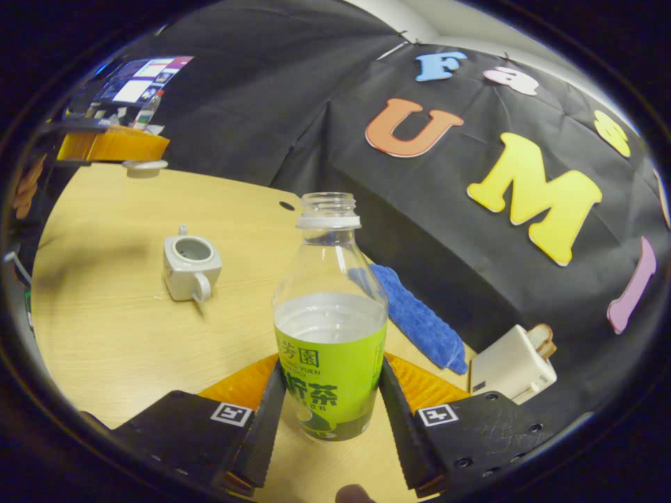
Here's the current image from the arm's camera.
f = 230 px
open teapot pixel: (191, 265)
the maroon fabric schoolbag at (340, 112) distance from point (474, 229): can't see any maroon fabric schoolbag
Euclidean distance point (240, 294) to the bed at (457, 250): no bed visible
